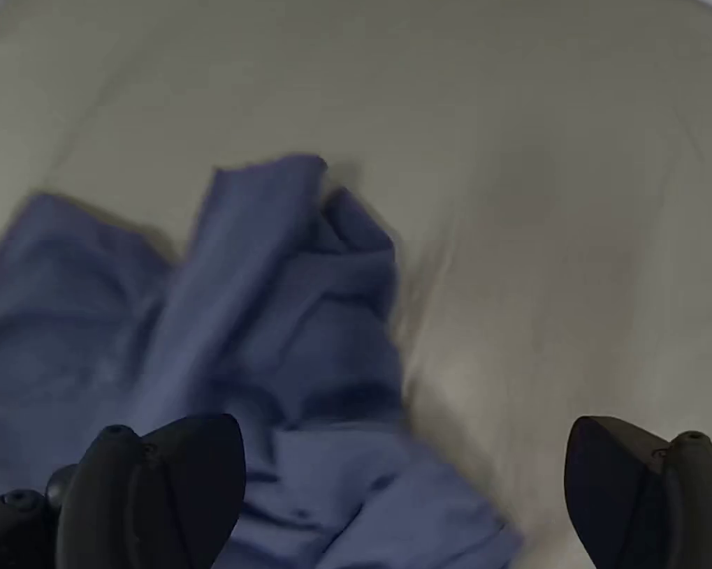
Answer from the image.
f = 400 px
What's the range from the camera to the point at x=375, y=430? 16.2 cm
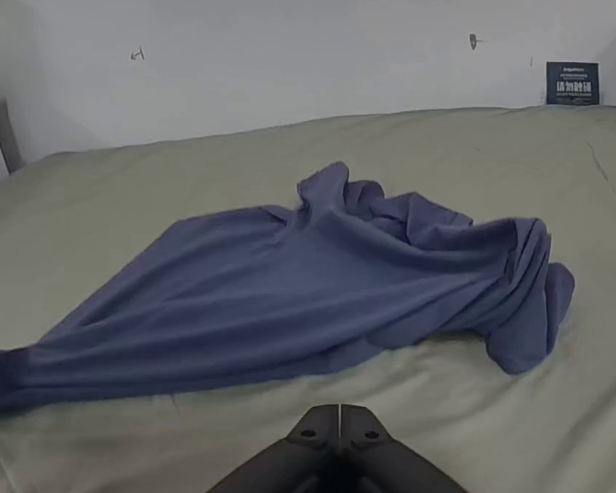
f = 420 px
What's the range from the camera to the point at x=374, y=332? 33.2 cm
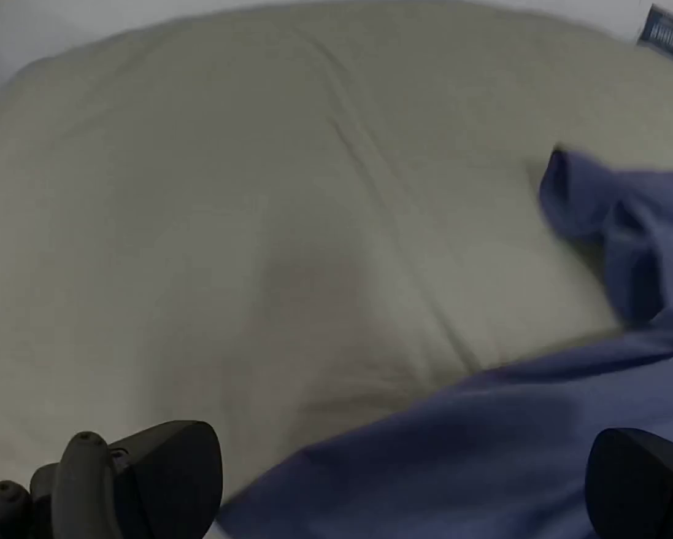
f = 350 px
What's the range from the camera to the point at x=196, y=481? 7.6 cm
